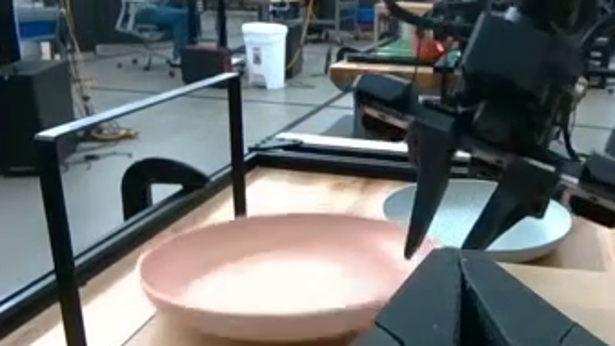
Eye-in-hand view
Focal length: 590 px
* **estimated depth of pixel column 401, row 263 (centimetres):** 42.1
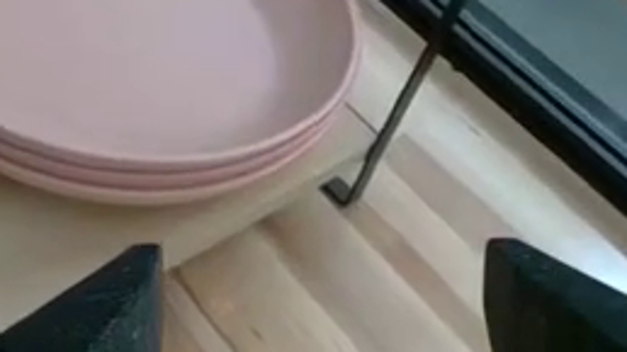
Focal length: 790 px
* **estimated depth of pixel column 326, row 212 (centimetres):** 38.5
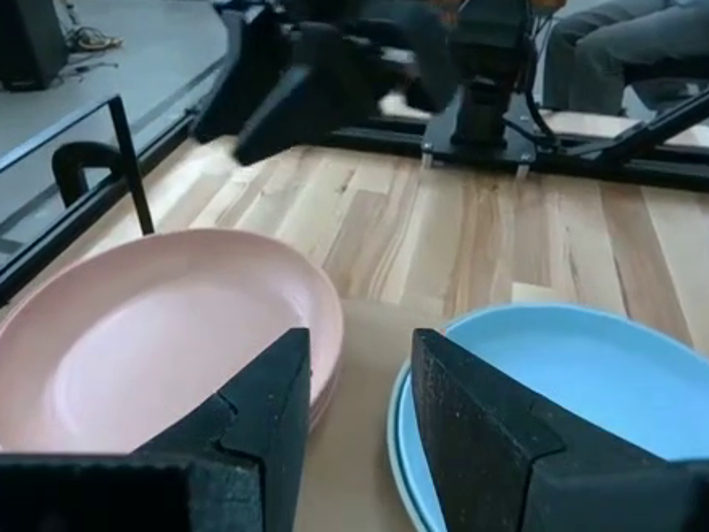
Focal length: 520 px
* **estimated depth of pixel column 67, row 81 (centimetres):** 322.8
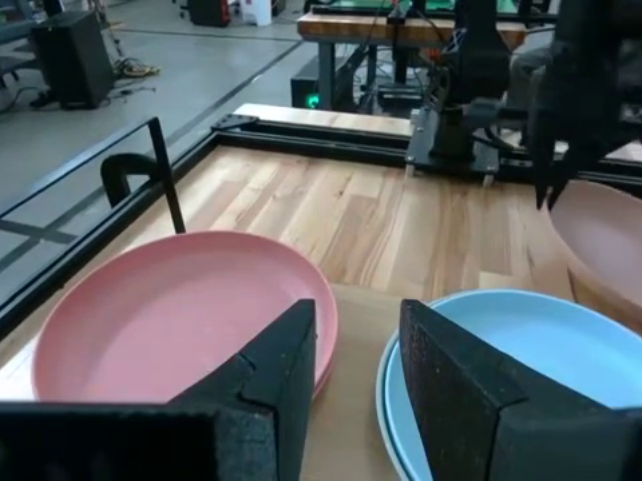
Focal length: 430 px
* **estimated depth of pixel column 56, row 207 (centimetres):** 220.5
